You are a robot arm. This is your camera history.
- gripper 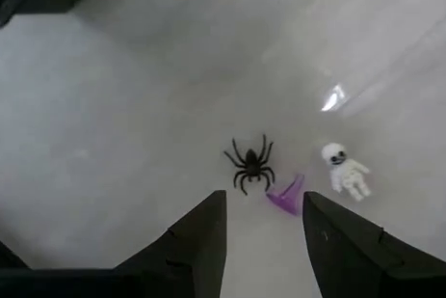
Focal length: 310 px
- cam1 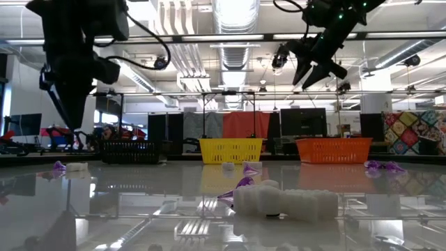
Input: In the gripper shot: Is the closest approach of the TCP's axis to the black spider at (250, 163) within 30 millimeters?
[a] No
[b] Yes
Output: [b] Yes
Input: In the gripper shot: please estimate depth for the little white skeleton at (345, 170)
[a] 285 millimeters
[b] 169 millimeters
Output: [b] 169 millimeters
